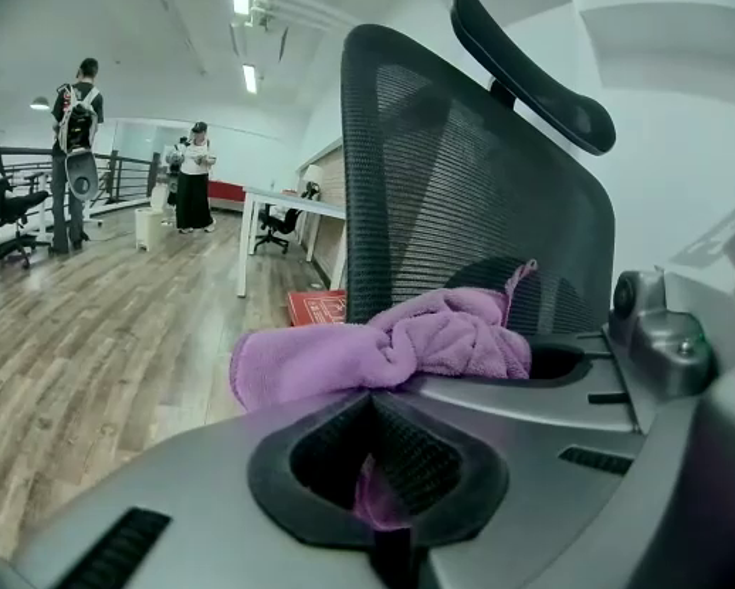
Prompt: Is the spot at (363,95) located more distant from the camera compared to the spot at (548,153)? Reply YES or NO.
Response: NO

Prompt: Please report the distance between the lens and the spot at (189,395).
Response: 65.6 centimetres

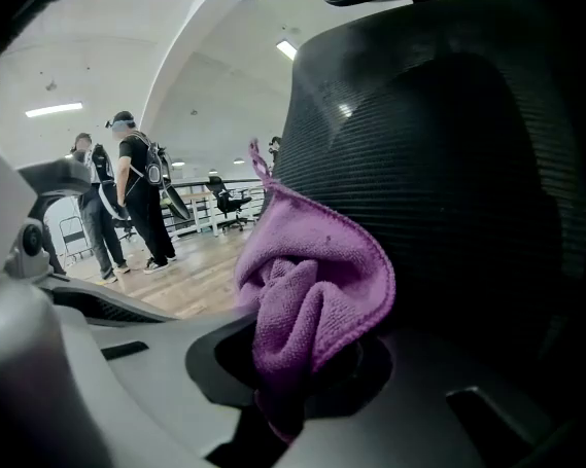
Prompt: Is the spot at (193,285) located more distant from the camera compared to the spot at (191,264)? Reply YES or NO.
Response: NO

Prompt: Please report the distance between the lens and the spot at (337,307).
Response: 6.6 centimetres

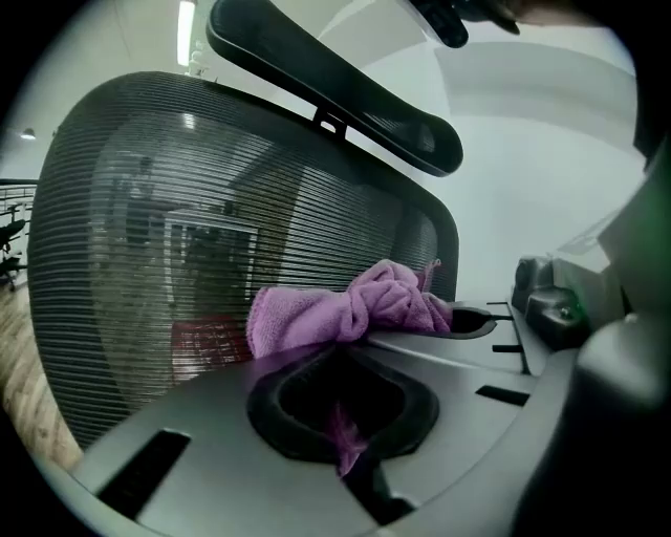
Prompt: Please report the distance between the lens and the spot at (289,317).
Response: 9.8 centimetres

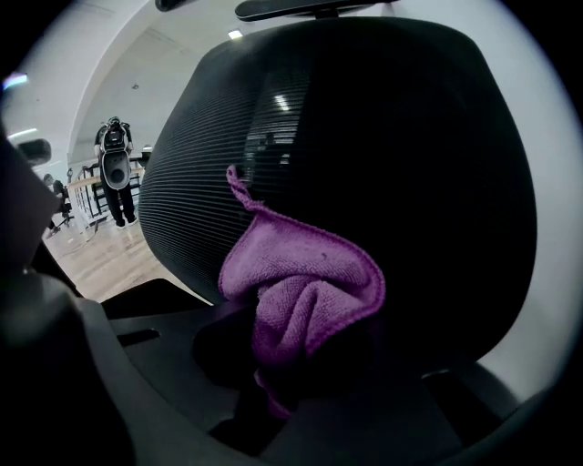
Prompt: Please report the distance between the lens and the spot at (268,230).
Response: 10.1 centimetres

